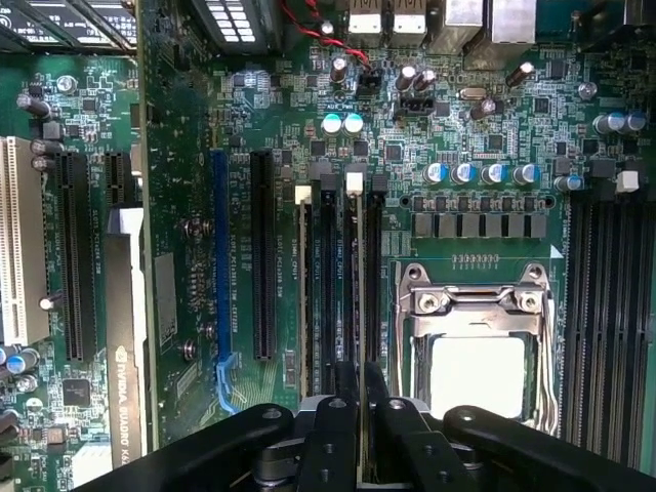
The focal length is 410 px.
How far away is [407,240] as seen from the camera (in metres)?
0.18

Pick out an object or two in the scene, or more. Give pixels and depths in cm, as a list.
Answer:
- white latch (354, 182): 16.1 cm
- silver CPU socket (477, 359): 18.0 cm

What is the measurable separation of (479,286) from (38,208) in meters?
0.20

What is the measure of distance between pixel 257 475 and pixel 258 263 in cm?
9.8

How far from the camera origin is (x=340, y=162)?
178 millimetres

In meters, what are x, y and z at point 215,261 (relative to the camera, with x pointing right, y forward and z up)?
(-0.048, 0.174, -0.005)

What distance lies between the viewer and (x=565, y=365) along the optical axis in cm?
18.7

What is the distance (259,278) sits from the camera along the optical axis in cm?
17.9

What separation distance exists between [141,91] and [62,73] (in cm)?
10.0

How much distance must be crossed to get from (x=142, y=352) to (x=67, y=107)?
0.410 feet

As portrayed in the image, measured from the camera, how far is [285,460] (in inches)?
3.74

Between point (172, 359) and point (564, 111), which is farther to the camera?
point (564, 111)

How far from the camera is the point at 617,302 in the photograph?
0.607 ft

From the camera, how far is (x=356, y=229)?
6.87 inches

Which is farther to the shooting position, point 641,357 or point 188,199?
point 641,357

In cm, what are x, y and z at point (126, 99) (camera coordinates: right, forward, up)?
(-8.7, 17.4, 6.6)

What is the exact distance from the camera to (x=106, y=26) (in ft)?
0.49

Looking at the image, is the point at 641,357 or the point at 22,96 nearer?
the point at 22,96
